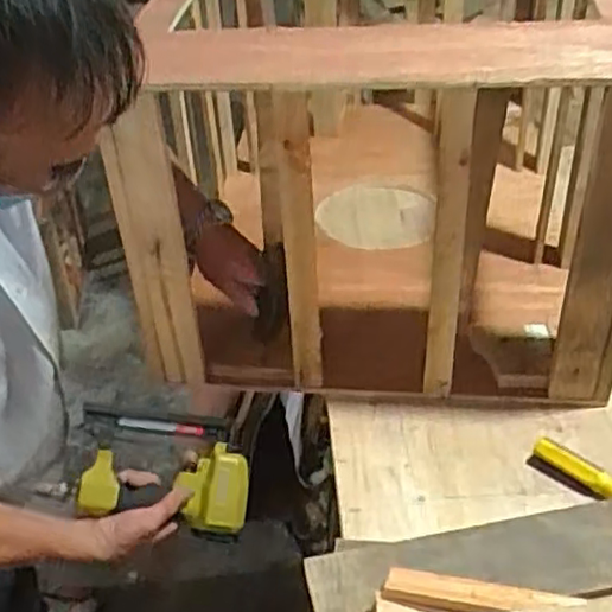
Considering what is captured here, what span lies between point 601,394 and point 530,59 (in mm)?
375

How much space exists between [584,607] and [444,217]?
36.6 centimetres

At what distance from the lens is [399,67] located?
74.1cm

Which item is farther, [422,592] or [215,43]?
[215,43]

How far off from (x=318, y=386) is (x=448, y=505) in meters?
0.209

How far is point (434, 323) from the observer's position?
0.848 metres

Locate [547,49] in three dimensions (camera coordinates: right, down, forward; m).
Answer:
(0.210, -0.223, 0.724)

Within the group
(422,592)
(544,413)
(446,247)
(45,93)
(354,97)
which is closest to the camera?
(45,93)

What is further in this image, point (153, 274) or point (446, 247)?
point (153, 274)

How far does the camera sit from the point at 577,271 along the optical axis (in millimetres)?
813

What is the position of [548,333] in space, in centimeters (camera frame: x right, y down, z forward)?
(28.4, 3.3, 96.2)

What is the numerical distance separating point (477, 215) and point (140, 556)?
3.509ft

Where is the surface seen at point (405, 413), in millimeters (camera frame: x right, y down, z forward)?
(112, 122, 917)

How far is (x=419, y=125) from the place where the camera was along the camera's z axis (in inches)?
56.24

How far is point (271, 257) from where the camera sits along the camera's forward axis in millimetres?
939

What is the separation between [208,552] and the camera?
1602 millimetres

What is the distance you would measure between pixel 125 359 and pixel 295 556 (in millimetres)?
706

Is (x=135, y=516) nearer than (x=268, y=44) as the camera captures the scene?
No

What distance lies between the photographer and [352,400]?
3.081ft

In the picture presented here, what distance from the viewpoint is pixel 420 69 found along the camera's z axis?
2.392 feet

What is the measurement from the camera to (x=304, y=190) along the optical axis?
839mm

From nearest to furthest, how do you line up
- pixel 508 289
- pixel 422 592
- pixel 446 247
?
pixel 422 592, pixel 446 247, pixel 508 289

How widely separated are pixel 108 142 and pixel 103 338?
1529 mm
